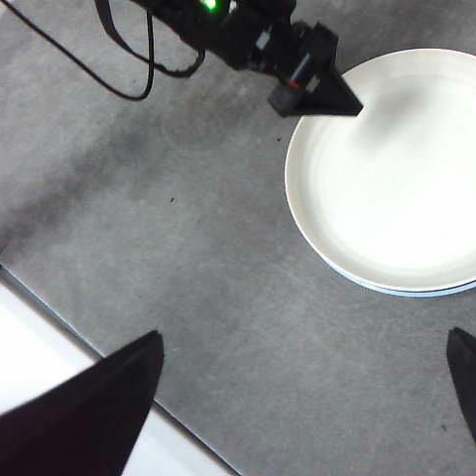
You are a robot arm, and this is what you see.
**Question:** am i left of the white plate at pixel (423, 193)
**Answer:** Yes

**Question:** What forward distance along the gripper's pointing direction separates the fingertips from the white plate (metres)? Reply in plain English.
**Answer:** That'd be 0.248 meters.

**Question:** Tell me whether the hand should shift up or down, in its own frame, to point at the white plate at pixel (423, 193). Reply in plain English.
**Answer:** It's down in the gripper's frame.

